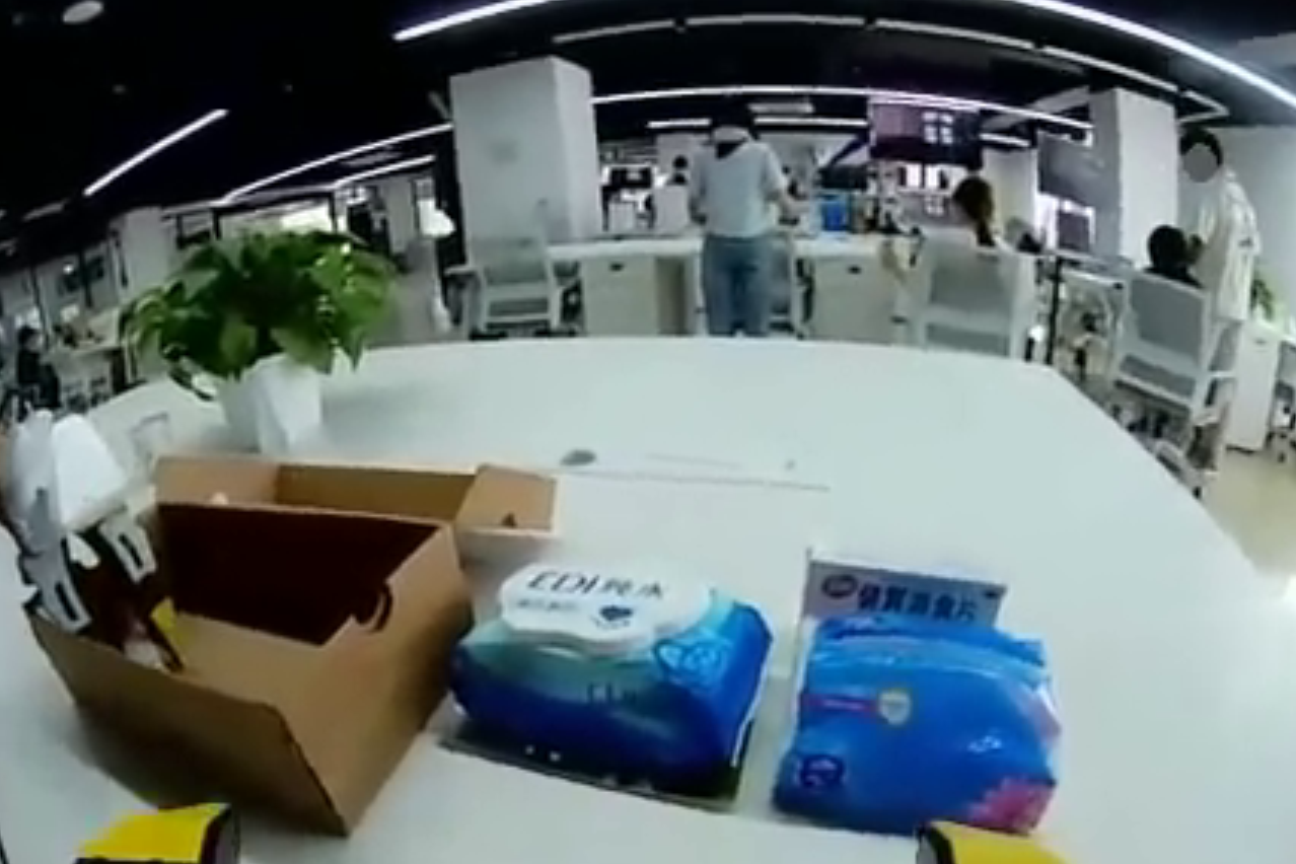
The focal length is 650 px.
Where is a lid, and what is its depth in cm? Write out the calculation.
Position in the image: (591, 609)
Endpoints: (499, 604), (706, 614)
Size in pixels = sqrt((706 - 499)^2 + (614 - 604)^2) = 207 px
Actual size ≈ 10.3 cm
Depth = focal length * actual size / size in pixels = 650 * 10.3 / 207 = 32.3 cm
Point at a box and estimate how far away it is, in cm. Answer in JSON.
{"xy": [320, 603], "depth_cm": 40.9}
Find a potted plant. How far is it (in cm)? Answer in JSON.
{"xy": [260, 308], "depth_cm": 69.6}
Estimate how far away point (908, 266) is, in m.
2.594
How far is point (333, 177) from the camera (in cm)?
525.8
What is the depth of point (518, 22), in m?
3.855
